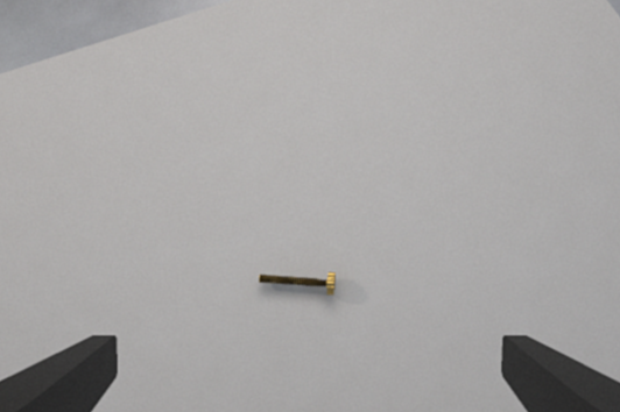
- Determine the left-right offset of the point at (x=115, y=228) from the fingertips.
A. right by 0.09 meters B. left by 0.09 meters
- B
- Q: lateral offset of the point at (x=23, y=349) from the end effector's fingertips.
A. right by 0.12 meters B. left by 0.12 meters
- B
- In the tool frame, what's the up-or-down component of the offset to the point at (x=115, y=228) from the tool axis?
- Up by 0.02 meters.
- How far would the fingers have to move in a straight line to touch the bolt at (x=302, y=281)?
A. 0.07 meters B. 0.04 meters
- A
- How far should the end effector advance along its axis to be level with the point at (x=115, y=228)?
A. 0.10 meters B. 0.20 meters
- A
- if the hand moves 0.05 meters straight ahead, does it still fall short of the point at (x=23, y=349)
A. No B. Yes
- B
